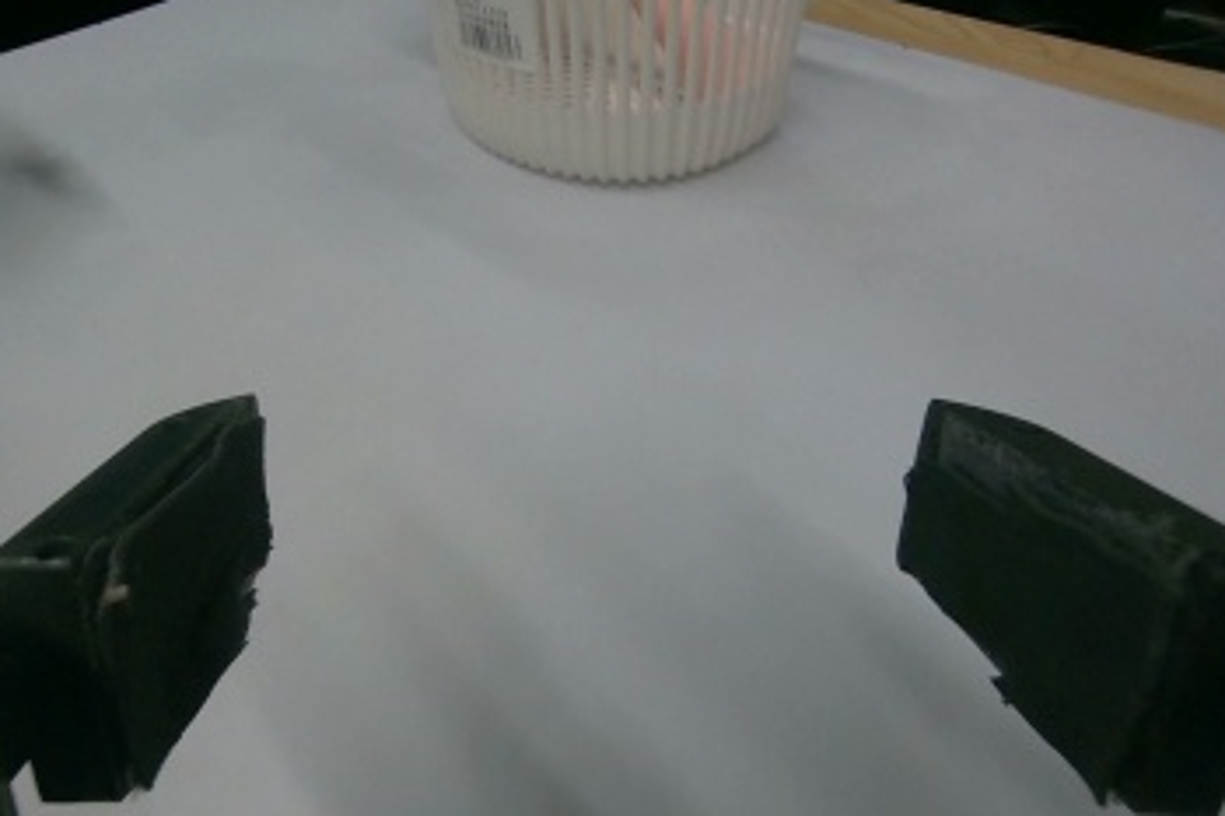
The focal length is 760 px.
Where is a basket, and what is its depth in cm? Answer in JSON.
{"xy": [621, 64], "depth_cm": 24.9}
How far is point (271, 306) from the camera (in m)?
0.262
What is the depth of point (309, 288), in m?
0.267
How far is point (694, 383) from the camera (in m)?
0.219
